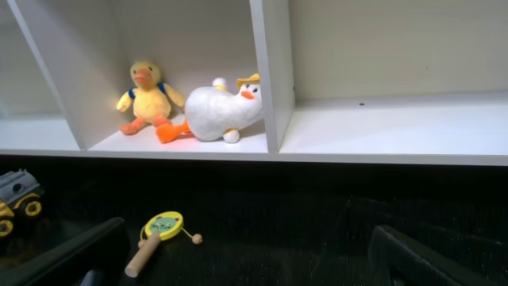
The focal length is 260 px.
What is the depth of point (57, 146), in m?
0.45
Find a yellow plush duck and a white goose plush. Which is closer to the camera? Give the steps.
Yellow plush duck: pixel (147, 94), depth ≈ 45.7 cm
White goose plush: pixel (221, 112), depth ≈ 34.7 cm
Compare the depths: 34.7 < 45.7
Answer: white goose plush
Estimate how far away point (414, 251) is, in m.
0.07
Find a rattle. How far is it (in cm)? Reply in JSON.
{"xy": [163, 227], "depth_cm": 34.3}
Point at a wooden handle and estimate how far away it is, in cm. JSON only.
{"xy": [135, 266], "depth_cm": 28.8}
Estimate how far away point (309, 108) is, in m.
0.45
